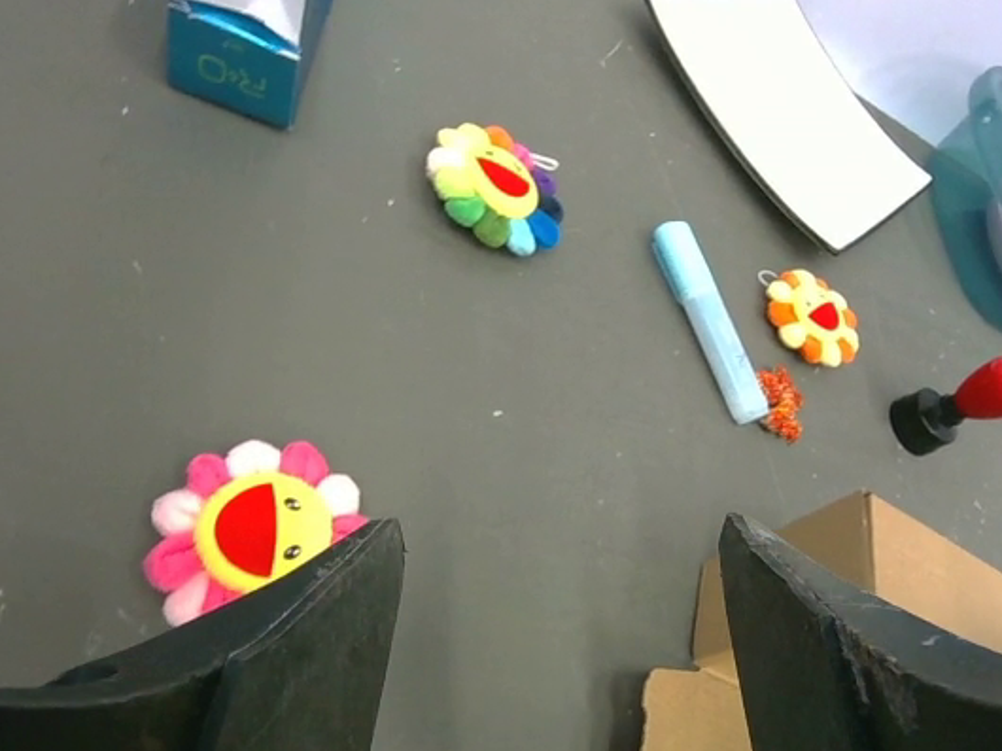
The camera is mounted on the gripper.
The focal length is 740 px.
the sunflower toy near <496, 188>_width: 6.9 cm
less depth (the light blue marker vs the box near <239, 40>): the box
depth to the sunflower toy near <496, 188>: 33.7 cm
